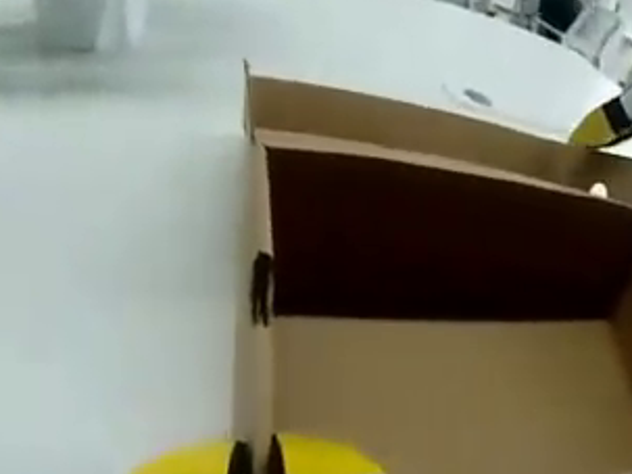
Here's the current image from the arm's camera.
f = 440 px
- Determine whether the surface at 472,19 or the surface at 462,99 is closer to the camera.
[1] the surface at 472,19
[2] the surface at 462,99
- 2
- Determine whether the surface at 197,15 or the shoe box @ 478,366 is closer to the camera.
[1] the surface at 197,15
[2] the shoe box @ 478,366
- 2
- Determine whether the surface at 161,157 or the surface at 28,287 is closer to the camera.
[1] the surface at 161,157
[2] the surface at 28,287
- 2
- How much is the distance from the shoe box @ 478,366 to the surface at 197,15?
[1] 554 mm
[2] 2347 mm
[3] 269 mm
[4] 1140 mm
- 1
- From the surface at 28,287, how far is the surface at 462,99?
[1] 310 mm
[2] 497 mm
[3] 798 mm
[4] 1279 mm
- 2
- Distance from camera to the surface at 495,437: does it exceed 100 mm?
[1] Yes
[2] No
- 1
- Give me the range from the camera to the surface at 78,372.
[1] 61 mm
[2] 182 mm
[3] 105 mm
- 2
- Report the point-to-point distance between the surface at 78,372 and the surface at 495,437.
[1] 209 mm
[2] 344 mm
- 1
